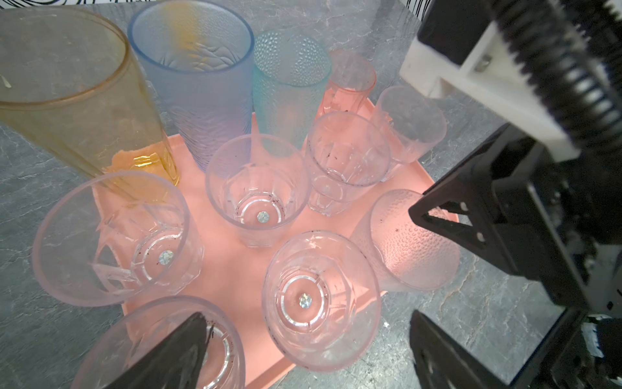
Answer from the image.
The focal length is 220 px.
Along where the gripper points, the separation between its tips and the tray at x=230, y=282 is 0.10m.
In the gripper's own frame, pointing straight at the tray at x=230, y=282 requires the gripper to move down.
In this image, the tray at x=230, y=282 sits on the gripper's left.
